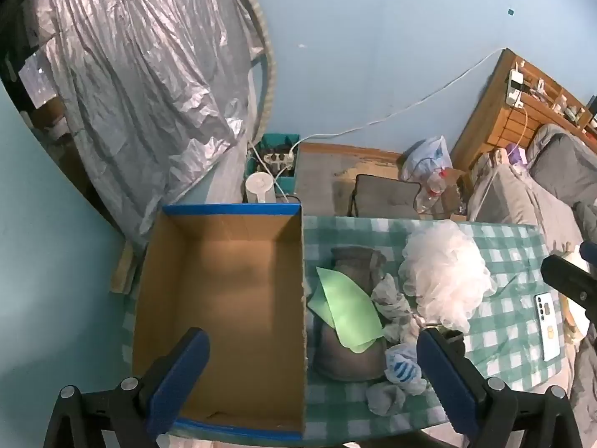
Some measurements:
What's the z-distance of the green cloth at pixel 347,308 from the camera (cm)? ~35.8 cm
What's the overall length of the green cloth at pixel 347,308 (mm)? ~124 mm
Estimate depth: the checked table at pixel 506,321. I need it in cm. ~39.9 cm
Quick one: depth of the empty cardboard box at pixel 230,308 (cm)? ~39.4 cm
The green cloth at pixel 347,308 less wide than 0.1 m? yes
